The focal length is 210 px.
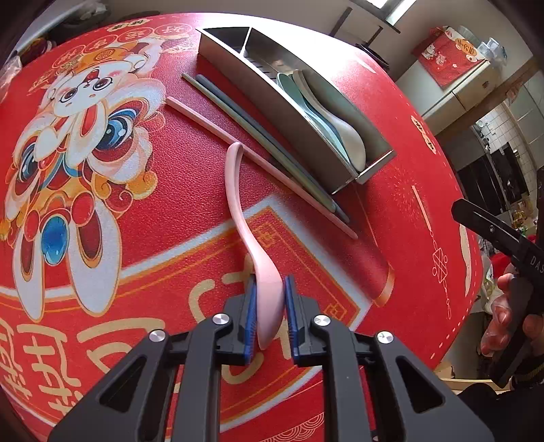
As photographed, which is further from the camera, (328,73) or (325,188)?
(328,73)

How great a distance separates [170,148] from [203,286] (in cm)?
11.3

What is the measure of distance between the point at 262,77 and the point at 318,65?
8.75 inches

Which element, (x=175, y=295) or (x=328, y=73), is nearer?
(x=175, y=295)

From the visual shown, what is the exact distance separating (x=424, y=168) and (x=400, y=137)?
7.3 cm

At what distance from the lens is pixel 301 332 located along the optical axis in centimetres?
7.3

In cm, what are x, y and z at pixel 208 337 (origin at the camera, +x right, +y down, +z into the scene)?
(-2.1, 3.8, 6.1)

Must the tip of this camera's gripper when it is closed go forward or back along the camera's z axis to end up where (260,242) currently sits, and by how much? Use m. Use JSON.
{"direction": "forward", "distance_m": 0.021}

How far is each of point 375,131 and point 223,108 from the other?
162 mm

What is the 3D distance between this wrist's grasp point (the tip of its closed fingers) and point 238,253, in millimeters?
30

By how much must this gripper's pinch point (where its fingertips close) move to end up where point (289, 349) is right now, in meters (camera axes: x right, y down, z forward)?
(0.014, 0.054, 0.002)

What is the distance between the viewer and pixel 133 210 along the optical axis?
126mm

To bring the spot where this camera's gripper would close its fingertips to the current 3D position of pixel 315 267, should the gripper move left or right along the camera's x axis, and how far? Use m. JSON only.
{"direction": "right", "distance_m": 0.035}

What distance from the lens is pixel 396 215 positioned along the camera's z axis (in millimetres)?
217

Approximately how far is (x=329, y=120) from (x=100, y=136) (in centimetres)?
23.2

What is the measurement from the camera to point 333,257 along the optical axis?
0.168m

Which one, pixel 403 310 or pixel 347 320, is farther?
pixel 403 310

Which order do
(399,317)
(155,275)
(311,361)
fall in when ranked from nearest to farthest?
(311,361), (155,275), (399,317)

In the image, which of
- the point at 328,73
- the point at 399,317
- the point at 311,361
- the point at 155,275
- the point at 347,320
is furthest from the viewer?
the point at 328,73

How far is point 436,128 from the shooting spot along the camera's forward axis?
132.4 cm

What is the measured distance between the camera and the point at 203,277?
0.428 ft

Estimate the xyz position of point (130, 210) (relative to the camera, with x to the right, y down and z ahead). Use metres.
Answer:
(-0.100, -0.011, 0.125)

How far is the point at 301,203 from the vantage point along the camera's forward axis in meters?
0.174

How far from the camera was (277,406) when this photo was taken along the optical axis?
113 mm

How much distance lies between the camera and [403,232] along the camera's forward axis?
0.212 meters

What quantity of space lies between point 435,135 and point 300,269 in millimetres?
2267

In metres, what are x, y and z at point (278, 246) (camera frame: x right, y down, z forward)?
(0.006, 0.015, 0.155)
